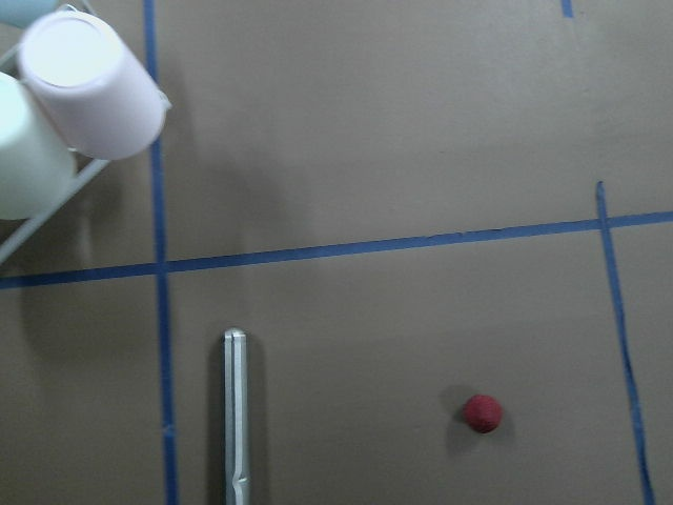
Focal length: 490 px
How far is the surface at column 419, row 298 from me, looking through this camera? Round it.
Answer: 0.43 meters
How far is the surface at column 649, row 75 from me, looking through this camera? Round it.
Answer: 0.47 meters
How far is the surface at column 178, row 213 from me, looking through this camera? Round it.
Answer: 0.43 meters
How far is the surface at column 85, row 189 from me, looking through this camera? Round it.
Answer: 0.42 meters
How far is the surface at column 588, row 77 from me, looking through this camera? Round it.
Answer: 0.47 meters
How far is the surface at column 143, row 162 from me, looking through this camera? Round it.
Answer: 0.43 meters
